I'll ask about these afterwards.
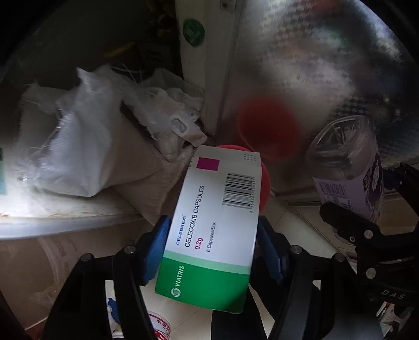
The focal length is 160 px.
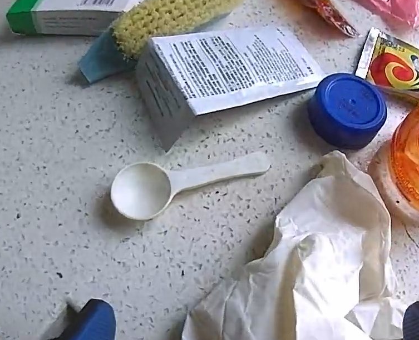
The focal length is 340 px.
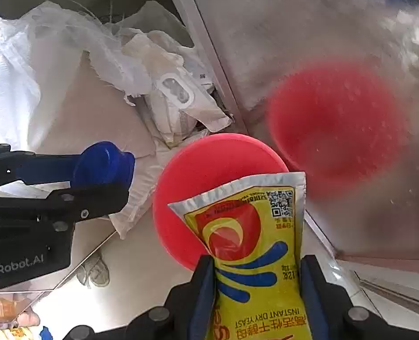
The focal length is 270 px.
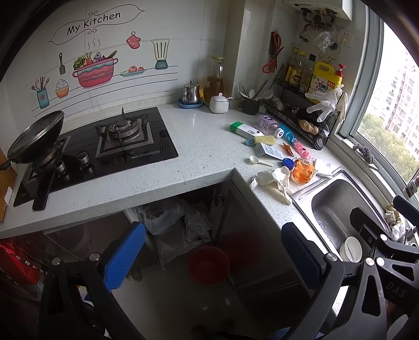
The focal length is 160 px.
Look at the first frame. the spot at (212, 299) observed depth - 75 mm
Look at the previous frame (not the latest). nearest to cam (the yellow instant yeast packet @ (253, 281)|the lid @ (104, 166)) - The yellow instant yeast packet
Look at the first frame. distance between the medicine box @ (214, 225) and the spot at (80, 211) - 269 mm
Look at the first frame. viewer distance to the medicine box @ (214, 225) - 99 mm
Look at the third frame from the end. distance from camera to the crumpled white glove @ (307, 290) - 115 mm
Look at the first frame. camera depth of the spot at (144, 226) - 576 mm
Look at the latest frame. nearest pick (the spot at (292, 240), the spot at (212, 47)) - The spot at (292, 240)
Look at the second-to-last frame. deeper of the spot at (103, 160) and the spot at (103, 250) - The spot at (103, 250)
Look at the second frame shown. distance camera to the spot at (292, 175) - 180 mm
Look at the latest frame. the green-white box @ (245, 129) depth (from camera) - 585 mm
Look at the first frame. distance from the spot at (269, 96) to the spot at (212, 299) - 264 mm
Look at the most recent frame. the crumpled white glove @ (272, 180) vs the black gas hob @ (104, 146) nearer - The crumpled white glove
